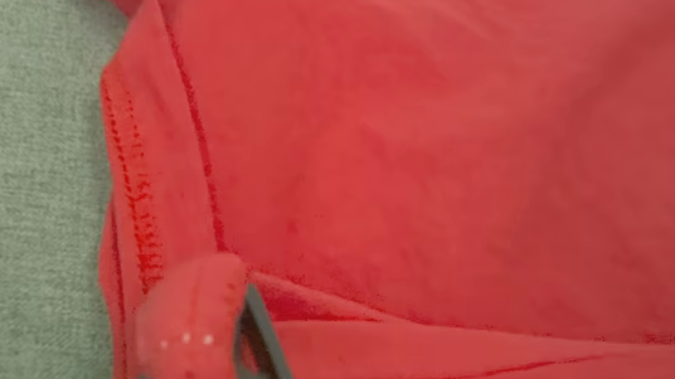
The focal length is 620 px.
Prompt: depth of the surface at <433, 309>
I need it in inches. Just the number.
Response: 5.5

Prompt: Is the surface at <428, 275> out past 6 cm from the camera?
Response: yes

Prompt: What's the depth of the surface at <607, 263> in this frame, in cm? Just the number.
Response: 16.8

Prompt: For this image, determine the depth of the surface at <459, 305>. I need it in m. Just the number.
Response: 0.142

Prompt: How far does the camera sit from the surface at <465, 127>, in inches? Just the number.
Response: 6.5

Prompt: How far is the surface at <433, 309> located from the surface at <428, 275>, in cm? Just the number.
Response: 0.8

